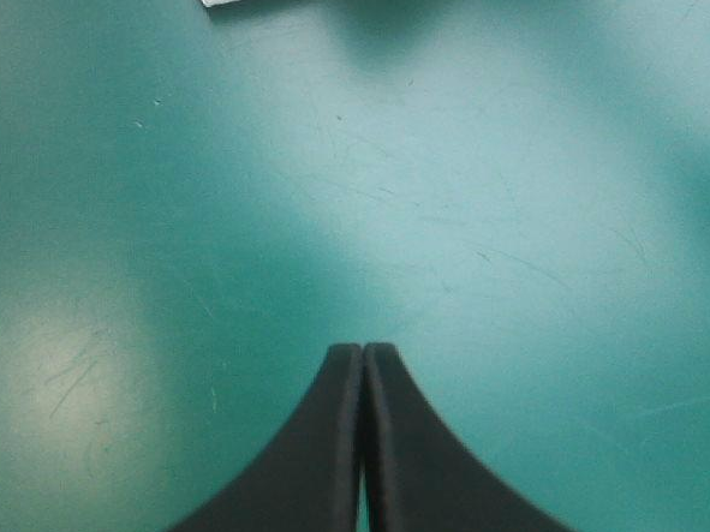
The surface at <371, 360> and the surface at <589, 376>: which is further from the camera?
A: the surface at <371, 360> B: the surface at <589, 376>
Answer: B
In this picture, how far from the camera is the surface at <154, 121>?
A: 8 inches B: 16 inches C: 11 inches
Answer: C
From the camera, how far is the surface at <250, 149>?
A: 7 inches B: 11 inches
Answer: B
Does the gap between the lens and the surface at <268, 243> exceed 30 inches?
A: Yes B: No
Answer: B
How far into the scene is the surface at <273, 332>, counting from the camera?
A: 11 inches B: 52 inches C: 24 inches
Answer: A
